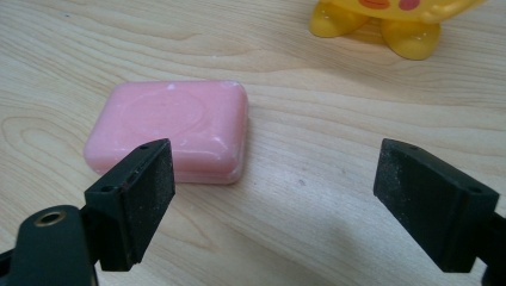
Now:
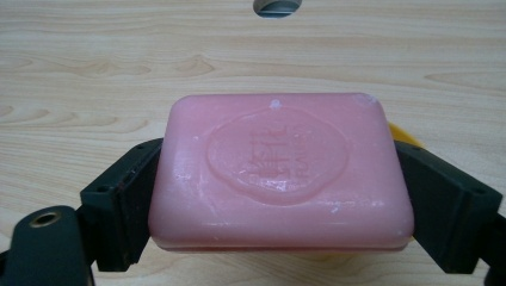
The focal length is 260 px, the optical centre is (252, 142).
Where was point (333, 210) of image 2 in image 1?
moved
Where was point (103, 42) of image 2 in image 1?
out of view
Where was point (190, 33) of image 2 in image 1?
out of view
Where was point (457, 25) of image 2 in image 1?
out of view
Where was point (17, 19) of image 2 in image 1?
out of view
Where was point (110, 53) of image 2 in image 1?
out of view
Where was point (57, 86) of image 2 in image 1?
out of view
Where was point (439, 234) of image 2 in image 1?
on the gripper
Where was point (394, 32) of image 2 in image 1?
out of view
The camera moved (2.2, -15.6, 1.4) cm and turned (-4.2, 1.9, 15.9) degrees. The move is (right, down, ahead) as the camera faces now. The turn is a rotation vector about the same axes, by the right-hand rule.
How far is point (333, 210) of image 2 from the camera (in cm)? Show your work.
In image 1: it moved, so can't triangulate
Depth by eye ~ 6.9 cm
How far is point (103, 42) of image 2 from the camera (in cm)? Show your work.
In image 1: out of view, so can't triangulate
Depth by eye ~ 28.7 cm
